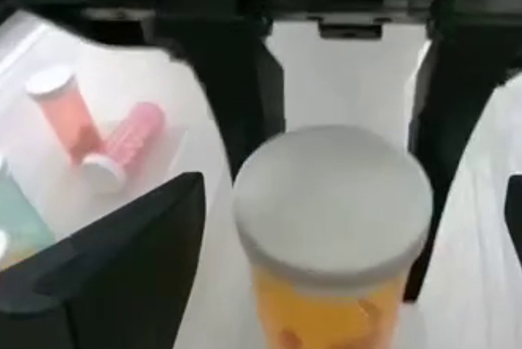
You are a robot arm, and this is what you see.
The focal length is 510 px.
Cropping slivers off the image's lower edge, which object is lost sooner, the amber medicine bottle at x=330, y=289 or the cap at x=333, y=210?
the amber medicine bottle

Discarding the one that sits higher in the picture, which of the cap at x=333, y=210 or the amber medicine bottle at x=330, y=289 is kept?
the amber medicine bottle

